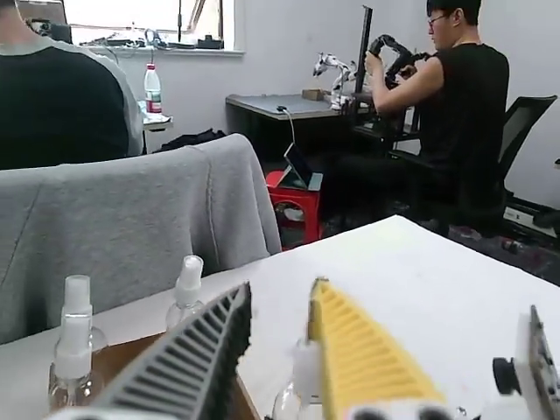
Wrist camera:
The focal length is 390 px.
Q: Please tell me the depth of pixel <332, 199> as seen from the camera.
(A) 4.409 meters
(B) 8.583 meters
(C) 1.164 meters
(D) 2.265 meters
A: D
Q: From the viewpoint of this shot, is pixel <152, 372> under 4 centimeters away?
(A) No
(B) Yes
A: A
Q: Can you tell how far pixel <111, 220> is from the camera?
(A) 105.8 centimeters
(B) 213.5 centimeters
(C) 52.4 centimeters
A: C
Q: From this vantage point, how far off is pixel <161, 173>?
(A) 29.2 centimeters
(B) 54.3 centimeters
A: B
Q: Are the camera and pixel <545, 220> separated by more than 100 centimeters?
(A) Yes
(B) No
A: A
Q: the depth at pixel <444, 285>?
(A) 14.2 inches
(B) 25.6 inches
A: B
